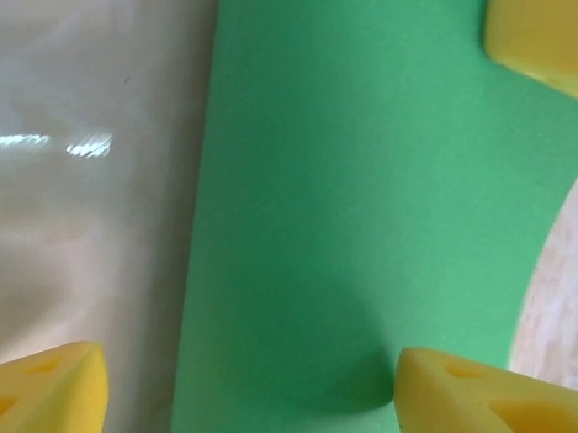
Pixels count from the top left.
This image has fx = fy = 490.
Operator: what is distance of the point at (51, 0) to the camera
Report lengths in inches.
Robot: The point at (51, 0) sits about 3.5 inches away.
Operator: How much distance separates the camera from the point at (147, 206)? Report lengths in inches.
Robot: I'd say 4.5 inches.
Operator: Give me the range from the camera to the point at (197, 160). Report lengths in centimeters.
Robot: The point at (197, 160) sits about 12.0 centimeters away.
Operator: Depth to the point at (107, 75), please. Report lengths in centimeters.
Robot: 10.0 centimeters or so.
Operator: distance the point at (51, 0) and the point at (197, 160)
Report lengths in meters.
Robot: Straight line: 0.048 meters.
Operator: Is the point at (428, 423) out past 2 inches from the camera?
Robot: Yes.
